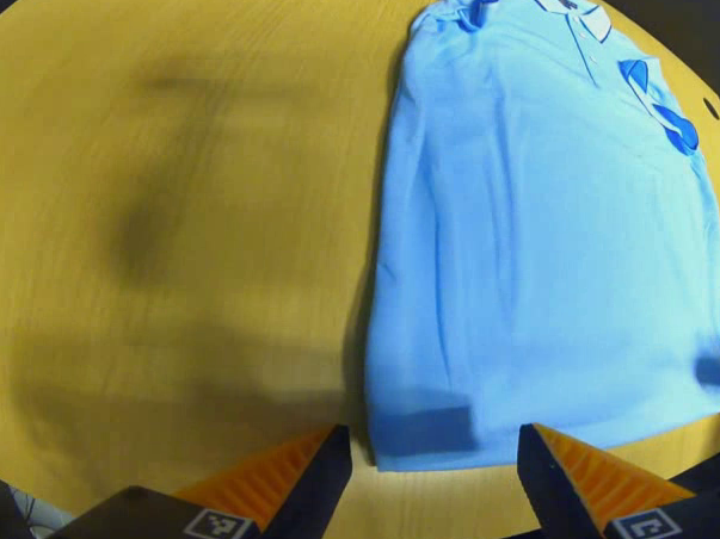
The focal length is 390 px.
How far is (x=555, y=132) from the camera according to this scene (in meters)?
0.23

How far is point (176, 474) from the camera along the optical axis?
123 mm

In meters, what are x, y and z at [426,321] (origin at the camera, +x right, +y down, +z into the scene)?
(0.029, 0.026, 0.164)

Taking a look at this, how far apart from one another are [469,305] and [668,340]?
17.9 centimetres

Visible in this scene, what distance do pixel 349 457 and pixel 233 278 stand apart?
9.4 centimetres

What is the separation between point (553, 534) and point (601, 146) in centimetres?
29.1

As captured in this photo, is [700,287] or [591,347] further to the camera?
[700,287]

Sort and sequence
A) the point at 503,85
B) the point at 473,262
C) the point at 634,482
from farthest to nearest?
the point at 503,85 > the point at 473,262 > the point at 634,482

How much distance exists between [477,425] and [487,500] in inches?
2.11

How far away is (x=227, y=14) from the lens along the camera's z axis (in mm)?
185

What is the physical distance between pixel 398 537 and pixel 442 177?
20.5 centimetres

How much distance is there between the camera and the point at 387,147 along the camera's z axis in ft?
0.60

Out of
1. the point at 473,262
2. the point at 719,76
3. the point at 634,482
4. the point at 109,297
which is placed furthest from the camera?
the point at 719,76

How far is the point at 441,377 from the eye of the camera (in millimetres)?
159

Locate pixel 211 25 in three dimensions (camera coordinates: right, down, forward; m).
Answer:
(-0.103, -0.170, 0.180)

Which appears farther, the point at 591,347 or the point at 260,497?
the point at 591,347

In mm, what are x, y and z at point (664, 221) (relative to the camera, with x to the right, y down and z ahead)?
(251, -48, 243)

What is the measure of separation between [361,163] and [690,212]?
32.5 cm

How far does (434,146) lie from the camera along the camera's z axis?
0.623ft

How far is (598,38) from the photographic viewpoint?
0.31 metres

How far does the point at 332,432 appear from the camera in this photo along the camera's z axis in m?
0.13

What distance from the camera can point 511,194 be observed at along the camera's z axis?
19.7 cm
